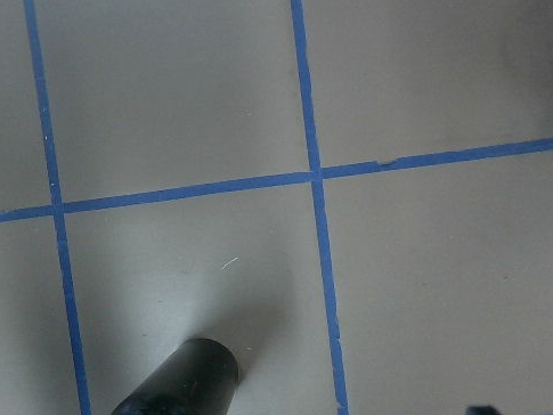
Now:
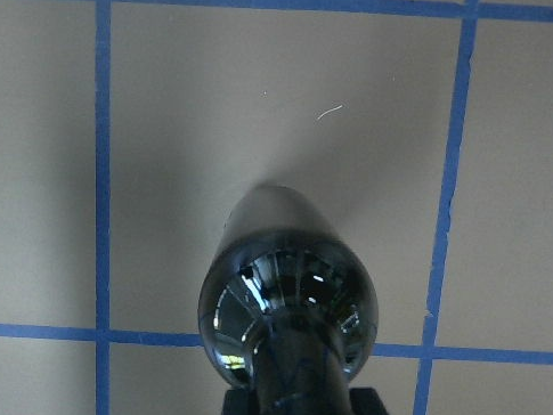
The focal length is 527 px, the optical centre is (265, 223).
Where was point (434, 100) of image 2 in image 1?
[305, 243]
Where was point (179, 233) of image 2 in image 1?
[136, 370]
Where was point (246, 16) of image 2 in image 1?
[158, 207]
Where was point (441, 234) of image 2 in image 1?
[334, 341]
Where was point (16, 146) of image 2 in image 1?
[12, 324]
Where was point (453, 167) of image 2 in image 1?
[330, 289]
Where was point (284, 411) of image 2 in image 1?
moved
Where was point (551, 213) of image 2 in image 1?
[416, 312]
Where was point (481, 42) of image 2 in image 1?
[330, 195]
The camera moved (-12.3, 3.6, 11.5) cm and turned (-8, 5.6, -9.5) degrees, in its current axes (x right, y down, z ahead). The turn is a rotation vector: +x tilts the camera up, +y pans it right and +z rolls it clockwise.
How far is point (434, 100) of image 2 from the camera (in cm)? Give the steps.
Same point in image 1: (305, 243)
Lens distortion: small
Corrected for the turn = (305, 243) rotated by (8, -5.6, 9.5) degrees = (256, 172)
Parallax in x = 256 - 434 = -178 px
Pixels from centre = 256 - 265 = -9 px
Depth = (focal length · move right - pixels from centre · move ahead) / parallax = (527 · (-12.3) - (-9) · 11.5) / (-178) = (-6482.1 - (-103.5)) / (-178) = -6378.6 / (-178) = 35.8 cm
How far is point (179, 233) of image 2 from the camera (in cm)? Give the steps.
Same point in image 1: (136, 370)
Lens distortion: small
Corrected for the turn = (136, 370) rotated by (8, -5.6, 9.5) degrees = (67, 269)
Parallax in x = 67 - 179 = -112 px
Pixels from centre = 67 - 265 = -198 px
Depth = (focal length · move right - pixels from centre · move ahead) / parallax = (527 · (-12.3) - (-198) · 11.5) / (-112) = (-6482.1 - (-2277)) / (-112) = -4205.1 / (-112) = 37.5 cm
